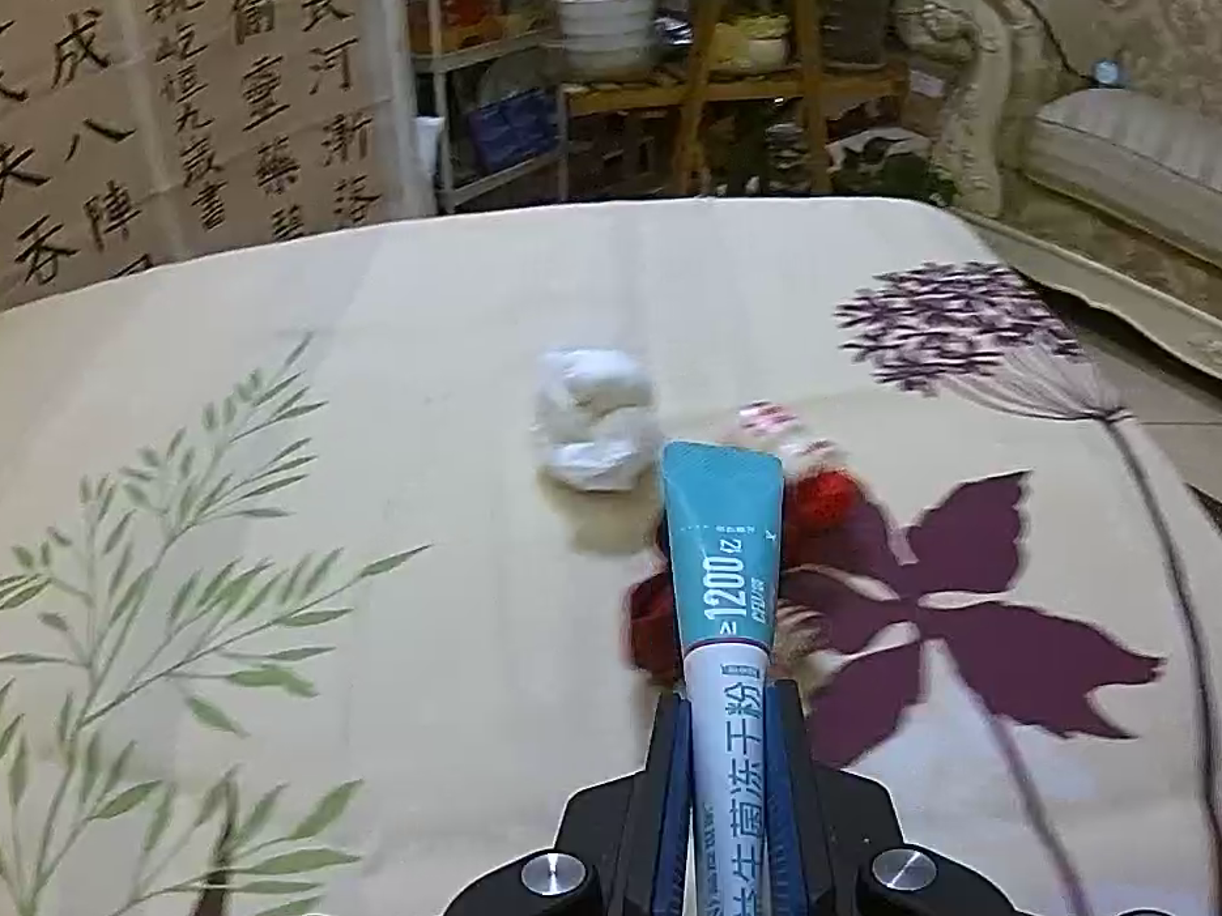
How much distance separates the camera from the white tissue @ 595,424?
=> 0.228m or so.
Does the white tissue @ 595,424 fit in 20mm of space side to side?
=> No.
